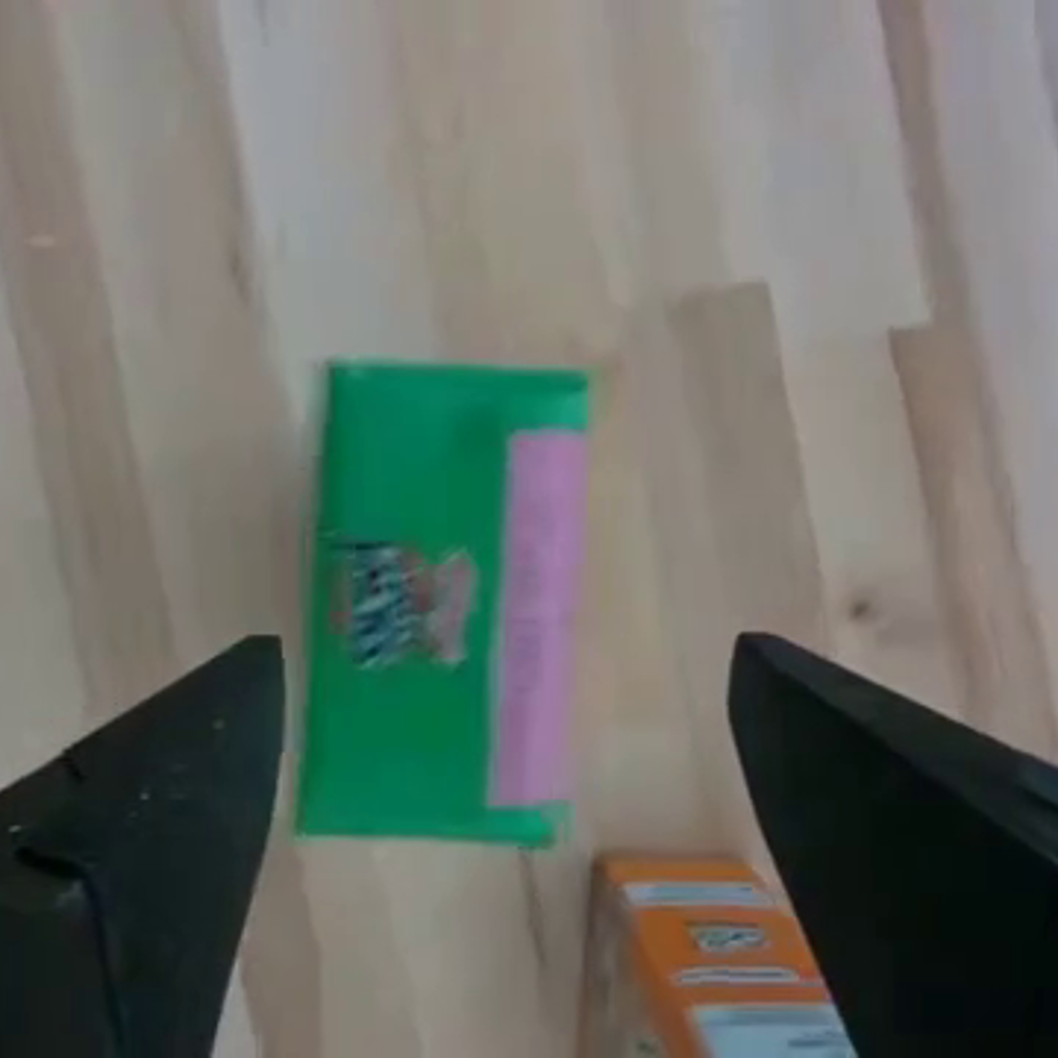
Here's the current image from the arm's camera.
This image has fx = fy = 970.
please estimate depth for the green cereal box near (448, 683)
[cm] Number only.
14.1
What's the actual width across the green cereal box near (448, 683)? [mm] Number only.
39
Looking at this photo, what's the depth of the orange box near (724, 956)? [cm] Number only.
20.9
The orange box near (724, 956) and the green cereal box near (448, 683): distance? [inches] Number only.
4.6
